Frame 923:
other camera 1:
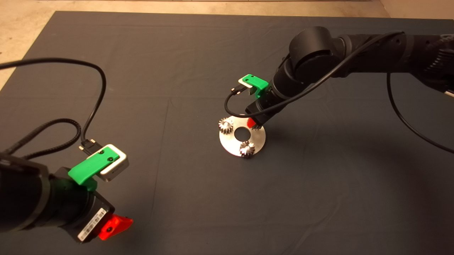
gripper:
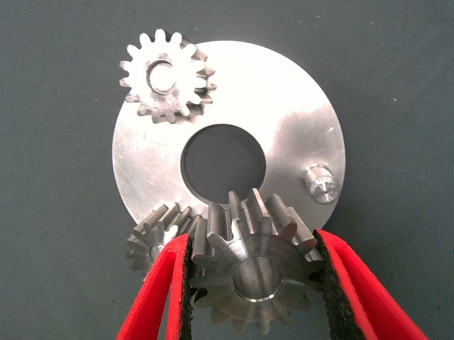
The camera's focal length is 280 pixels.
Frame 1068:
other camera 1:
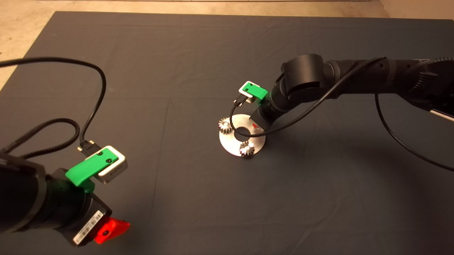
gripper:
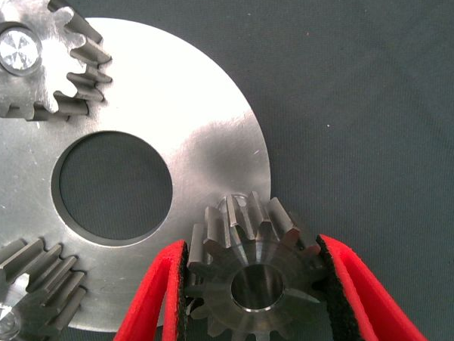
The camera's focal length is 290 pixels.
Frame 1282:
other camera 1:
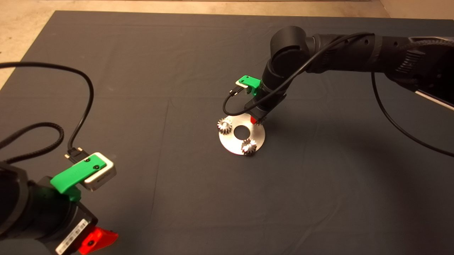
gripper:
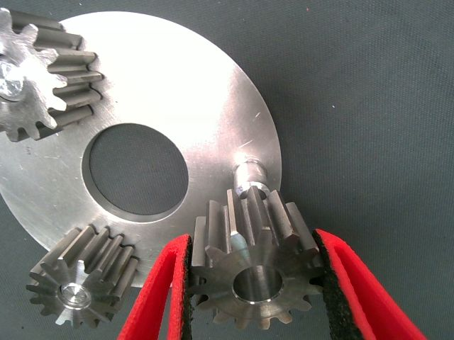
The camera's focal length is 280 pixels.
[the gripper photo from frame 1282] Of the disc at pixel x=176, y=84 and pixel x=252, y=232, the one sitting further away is the disc at pixel x=176, y=84.
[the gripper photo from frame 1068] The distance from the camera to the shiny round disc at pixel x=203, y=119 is 5.0 in.
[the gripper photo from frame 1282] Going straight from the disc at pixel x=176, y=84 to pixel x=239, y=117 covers 1.2 in.
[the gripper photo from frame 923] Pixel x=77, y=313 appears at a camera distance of 8.3 in.
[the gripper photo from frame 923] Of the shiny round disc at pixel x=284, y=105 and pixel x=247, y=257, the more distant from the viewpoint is the shiny round disc at pixel x=284, y=105.
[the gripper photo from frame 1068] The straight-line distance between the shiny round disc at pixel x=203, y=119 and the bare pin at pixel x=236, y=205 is 1.7 in.
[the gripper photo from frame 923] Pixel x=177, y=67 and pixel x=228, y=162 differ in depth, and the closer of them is pixel x=177, y=67.
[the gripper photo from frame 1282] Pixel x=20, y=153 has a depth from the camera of 5.0 in.
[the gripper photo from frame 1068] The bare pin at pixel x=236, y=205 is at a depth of 4.1 in.
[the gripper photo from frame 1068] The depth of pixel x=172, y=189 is 5.3 in.
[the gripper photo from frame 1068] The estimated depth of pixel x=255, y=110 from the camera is 5.2 in.
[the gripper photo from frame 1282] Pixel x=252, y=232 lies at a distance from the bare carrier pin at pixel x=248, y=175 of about 1.5 in.
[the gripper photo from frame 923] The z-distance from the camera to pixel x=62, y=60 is 6.4 in.
